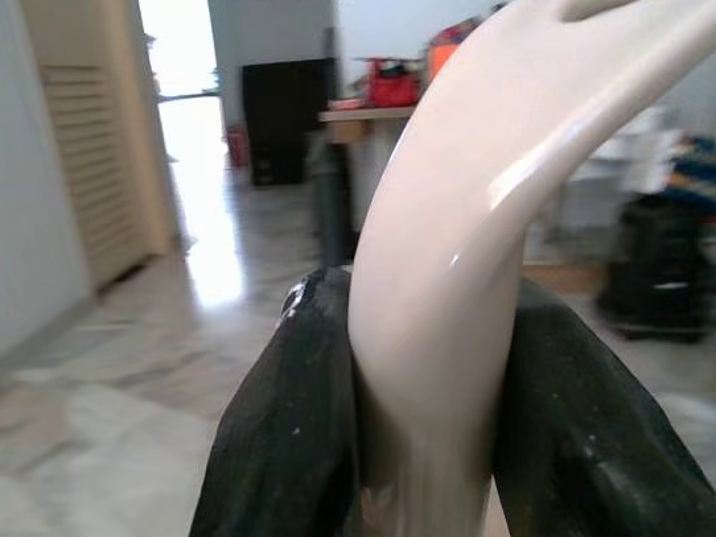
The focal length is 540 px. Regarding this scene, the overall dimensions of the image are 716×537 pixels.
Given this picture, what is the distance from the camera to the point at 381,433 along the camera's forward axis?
0.07m

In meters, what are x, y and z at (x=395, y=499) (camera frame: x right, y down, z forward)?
(0.005, 0.033, 0.075)

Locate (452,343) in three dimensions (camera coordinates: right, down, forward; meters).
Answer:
(0.011, 0.009, 0.061)

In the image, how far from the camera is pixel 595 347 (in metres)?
0.07

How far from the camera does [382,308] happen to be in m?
0.06

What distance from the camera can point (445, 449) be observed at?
69 millimetres

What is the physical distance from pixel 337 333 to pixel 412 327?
0.037 feet

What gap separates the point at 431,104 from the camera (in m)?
0.07

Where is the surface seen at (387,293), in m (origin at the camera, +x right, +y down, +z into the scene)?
(0.003, 0.003, 0.062)

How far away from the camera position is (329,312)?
0.230 ft

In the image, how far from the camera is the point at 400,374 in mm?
63

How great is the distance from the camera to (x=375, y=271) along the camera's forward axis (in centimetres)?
6.3

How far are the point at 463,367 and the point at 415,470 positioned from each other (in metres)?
0.02

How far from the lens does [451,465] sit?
7.2cm
